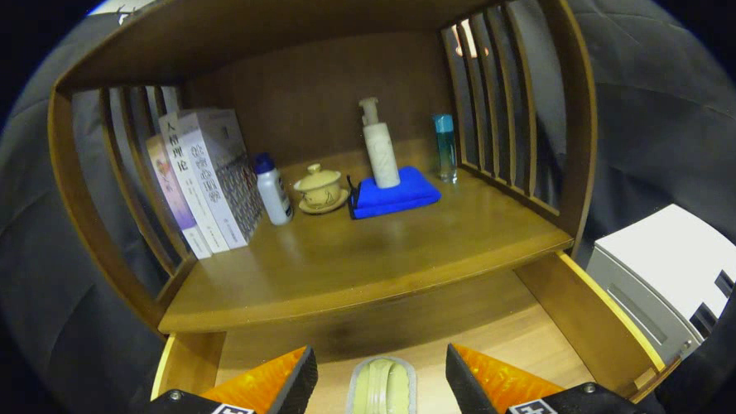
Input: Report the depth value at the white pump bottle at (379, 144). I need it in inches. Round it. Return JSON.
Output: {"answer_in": 18}
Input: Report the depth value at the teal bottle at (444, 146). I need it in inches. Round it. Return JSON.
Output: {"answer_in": 18}
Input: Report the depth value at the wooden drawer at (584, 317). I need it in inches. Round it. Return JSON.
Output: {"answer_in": 8}
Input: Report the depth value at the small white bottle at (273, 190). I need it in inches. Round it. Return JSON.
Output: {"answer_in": 16}
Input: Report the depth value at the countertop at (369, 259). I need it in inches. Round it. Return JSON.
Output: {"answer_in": 12}
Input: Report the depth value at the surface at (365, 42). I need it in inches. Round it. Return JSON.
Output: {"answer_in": 17}
